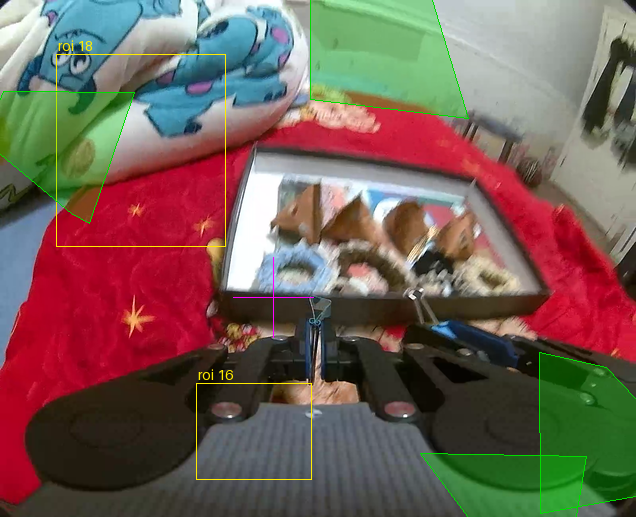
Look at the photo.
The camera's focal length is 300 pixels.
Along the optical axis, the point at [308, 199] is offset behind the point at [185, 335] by 6.3 centimeters.
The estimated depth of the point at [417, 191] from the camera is 37.9 centimeters.
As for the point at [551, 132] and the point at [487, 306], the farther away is the point at [551, 132].
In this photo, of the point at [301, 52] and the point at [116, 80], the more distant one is the point at [301, 52].
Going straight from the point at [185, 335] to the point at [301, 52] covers 43.5 centimeters.
